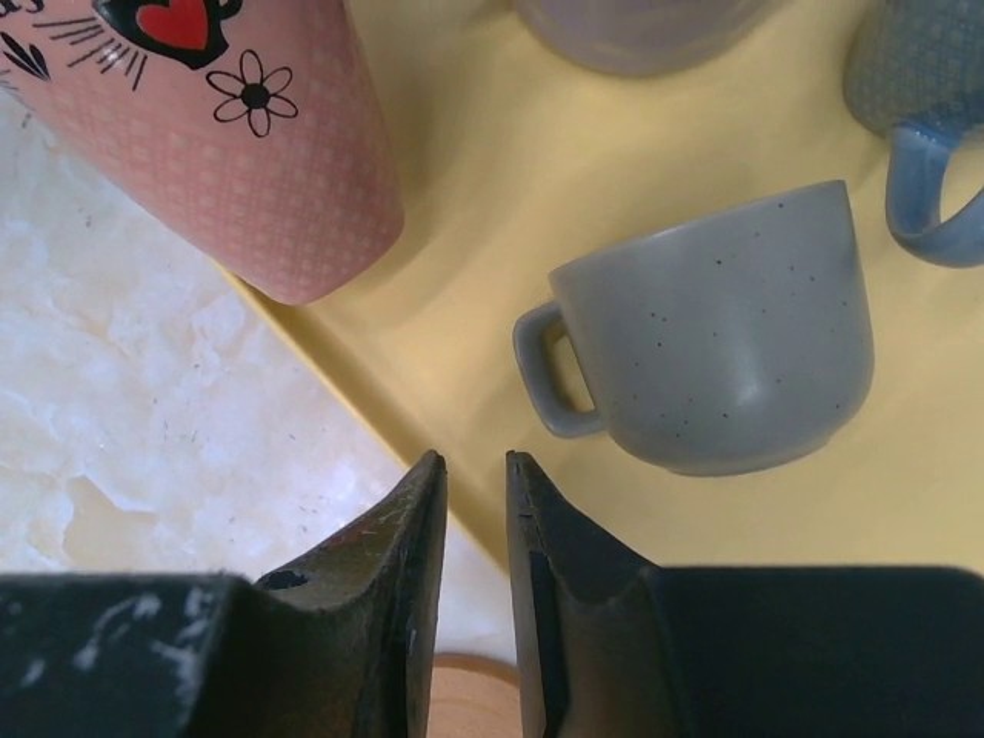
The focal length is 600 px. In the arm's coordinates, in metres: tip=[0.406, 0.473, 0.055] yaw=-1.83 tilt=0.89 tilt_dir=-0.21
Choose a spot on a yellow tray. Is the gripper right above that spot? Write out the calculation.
Yellow tray: pixel (538, 160)
Going straight down, the gripper lands at: (483, 443)
Offset right in the image: about 0.015 m
Offset up in the image: about 0.084 m
Image right, in the arm's axes = (cos(yaw), sin(yaw)) = (cos(-1.83), sin(-1.83)) = (-0.256, -0.967)
Image up, in the arm's axes = (-sin(yaw), cos(yaw)) = (0.967, -0.256)
Move = offset right * image right + offset up * image up = 0.015 * (-0.256, -0.967) + 0.084 * (0.967, -0.256) = (0.077, -0.036) m
Target = tip + move = (0.406, 0.473) + (0.077, -0.036) = (0.483, 0.437) m
Distance to move = sqrt(0.077^2 + (-0.036)^2) = 0.085 m
Lined up (within 0.02 m)? 0.085 >= 0.02, so no
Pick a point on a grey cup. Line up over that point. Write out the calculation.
Grey cup: pixel (718, 329)
Going straight down, the gripper lands at: (483, 443)
Offset right in the image: about 0.047 m
Offset up in the image: about 0.029 m
Image right, in the arm's axes = (cos(yaw), sin(yaw)) = (cos(-1.83), sin(-1.83)) = (-0.256, -0.967)
Image up, in the arm's axes = (-sin(yaw), cos(yaw)) = (0.967, -0.256)
Move = offset right * image right + offset up * image up = 0.047 * (-0.256, -0.967) + 0.029 * (0.967, -0.256) = (0.016, -0.053) m
Target = tip + move = (0.406, 0.473) + (0.016, -0.053) = (0.422, 0.420) m
Distance to move = sqrt(0.016^2 + (-0.053)^2) = 0.055 m
Lined up before moving (within 0.02 m)? 0.055 >= 0.02, so no
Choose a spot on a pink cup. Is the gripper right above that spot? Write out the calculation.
Pink cup: pixel (231, 114)
Going straight down, the gripper lands at: (483, 443)
Offset right in the image: about -0.042 m
Offset up in the image: about 0.065 m
Image right, in the arm's axes = (cos(yaw), sin(yaw)) = (cos(-1.83), sin(-1.83)) = (-0.256, -0.967)
Image up, in the arm's axes = (-sin(yaw), cos(yaw)) = (0.967, -0.256)
Move = offset right * image right + offset up * image up = -0.042 * (-0.256, -0.967) + 0.065 * (0.967, -0.256) = (0.074, 0.024) m
Target = tip + move = (0.406, 0.473) + (0.074, 0.024) = (0.480, 0.497) m
Distance to move = sqrt(0.074^2 + 0.024^2) = 0.078 m
Lined up (within 0.02 m)? 0.078 >= 0.02, so no
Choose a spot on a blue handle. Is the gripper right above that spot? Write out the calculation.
Blue handle: pixel (920, 157)
Going straight down, the gripper lands at: (483, 443)
Offset right in the image: about 0.107 m
Offset up in the image: about 0.074 m
Image right, in the arm's axes = (cos(yaw), sin(yaw)) = (cos(-1.83), sin(-1.83)) = (-0.256, -0.967)
Image up, in the arm's axes = (-sin(yaw), cos(yaw)) = (0.967, -0.256)
Move = offset right * image right + offset up * image up = 0.107 * (-0.256, -0.967) + 0.074 * (0.967, -0.256) = (0.044, -0.122) m
Target = tip + move = (0.406, 0.473) + (0.044, -0.122) = (0.450, 0.351) m
Distance to move = sqrt(0.044^2 + (-0.122)^2) = 0.130 m
Lined up (within 0.02 m)? 0.130 >= 0.02, so no
